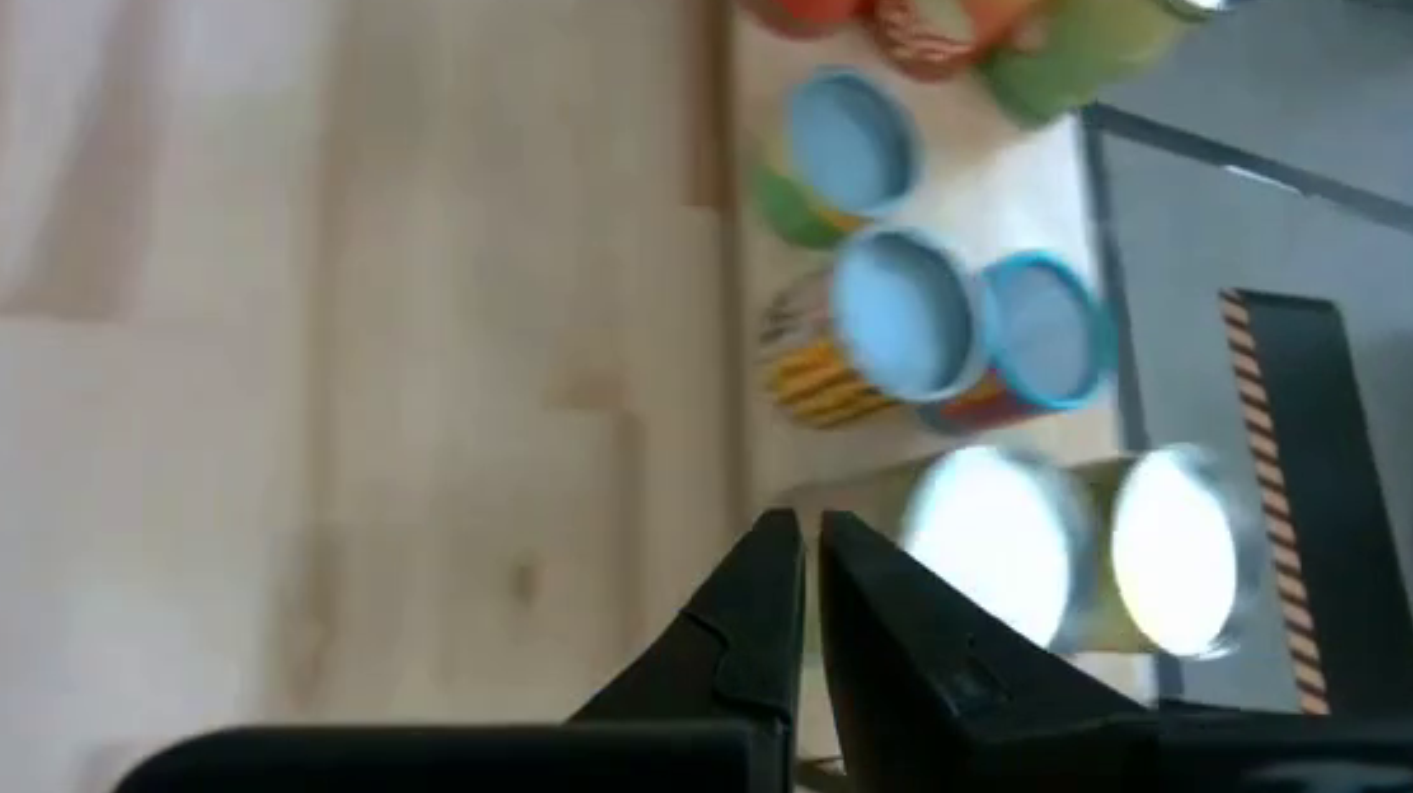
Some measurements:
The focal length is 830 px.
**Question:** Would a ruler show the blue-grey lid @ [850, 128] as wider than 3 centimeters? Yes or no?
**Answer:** yes

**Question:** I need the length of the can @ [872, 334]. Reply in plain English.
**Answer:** Somewhere around 8 centimeters.

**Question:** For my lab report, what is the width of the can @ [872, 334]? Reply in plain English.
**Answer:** Something like 6 centimeters.

